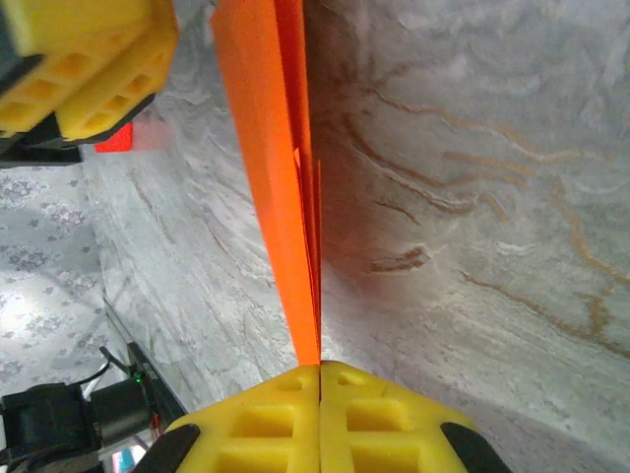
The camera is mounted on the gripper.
- I'd like the distance from the camera to pixel (45, 334). Report lengths in m. Answer in JSON.
- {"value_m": 0.646}
- Please give distance of pixel (475, 246) from pixel (356, 51). Report lengths in m. Answer in JSON.
- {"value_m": 0.068}
- How far does the camera sit from pixel (503, 165) in m? Answer in JSON.
- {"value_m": 0.088}
